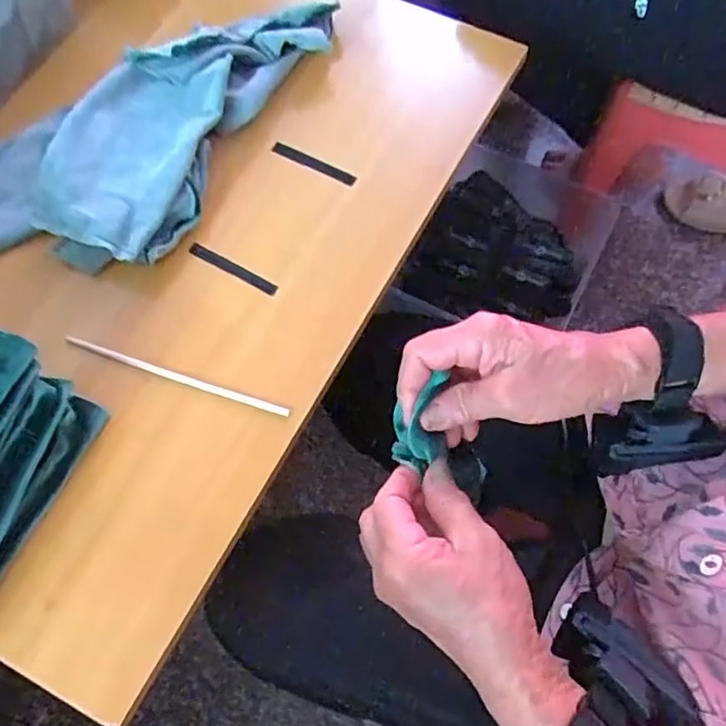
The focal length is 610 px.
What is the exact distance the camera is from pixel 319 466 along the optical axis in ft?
1.967

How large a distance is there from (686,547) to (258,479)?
0.265 meters

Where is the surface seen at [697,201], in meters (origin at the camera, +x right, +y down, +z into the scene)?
(0.577, -0.278, 1.034)

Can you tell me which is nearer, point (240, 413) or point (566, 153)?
point (240, 413)

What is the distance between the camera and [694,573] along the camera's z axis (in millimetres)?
316

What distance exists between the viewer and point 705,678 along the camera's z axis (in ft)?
0.966

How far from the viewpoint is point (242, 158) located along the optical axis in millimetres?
512

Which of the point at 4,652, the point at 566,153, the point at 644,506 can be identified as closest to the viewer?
the point at 4,652

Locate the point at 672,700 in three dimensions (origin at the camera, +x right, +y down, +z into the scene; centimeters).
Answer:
(16.1, 17.5, 30.0)

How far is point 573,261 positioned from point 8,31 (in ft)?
2.210

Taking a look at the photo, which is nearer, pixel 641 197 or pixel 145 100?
pixel 145 100

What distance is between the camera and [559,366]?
0.328 metres

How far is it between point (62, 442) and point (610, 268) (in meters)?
0.902

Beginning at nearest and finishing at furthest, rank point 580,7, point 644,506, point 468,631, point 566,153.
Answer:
point 468,631
point 644,506
point 580,7
point 566,153

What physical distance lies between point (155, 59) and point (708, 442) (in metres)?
0.482

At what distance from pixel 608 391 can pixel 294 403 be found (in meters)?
0.202

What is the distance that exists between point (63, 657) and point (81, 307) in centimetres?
23.6

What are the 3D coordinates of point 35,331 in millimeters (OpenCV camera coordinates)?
(-232, -22, 445)

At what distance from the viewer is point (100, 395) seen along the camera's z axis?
0.427 m

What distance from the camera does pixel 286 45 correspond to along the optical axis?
0.518 meters

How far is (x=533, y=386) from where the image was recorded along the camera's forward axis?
1.074ft

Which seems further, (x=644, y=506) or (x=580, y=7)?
(x=580, y=7)

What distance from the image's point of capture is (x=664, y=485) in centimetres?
39.2
